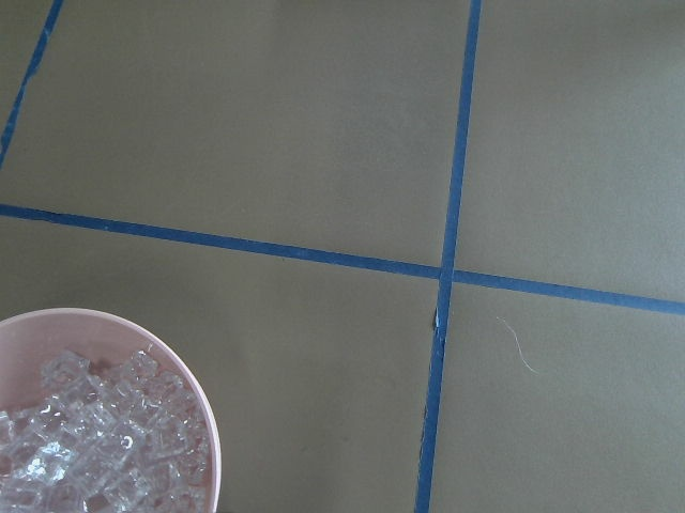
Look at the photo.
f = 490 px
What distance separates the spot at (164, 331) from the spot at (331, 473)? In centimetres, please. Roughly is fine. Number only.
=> 17
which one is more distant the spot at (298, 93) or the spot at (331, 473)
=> spot at (298, 93)
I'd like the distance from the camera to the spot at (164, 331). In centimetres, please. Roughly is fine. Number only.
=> 40
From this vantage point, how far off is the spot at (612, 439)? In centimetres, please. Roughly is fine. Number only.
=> 37
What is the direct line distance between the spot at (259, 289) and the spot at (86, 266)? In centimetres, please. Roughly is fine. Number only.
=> 15
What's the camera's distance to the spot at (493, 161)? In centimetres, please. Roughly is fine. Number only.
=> 43
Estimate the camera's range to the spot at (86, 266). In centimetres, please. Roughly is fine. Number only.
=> 41
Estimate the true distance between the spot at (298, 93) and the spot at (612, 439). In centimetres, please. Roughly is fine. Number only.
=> 39
